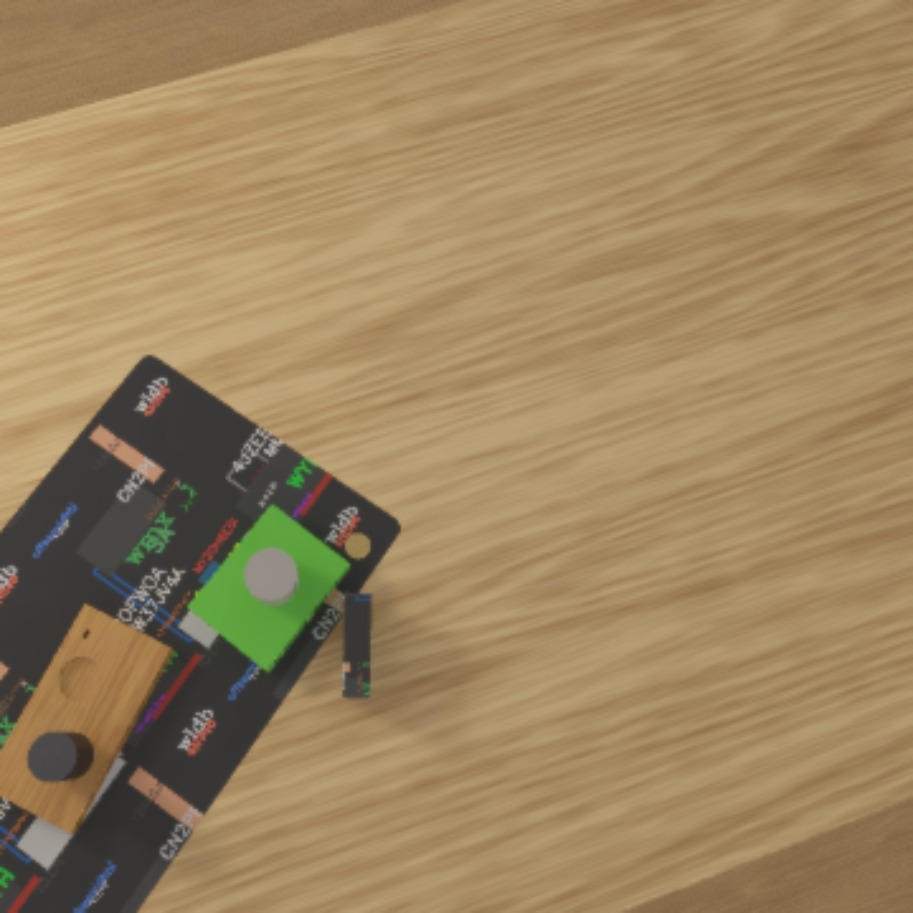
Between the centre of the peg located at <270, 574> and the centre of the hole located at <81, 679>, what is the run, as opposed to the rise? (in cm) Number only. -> 19
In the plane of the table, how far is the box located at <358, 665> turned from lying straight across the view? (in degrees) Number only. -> 89
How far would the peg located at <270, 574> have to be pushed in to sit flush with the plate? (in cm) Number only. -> 4
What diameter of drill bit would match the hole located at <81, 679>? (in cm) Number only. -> 4
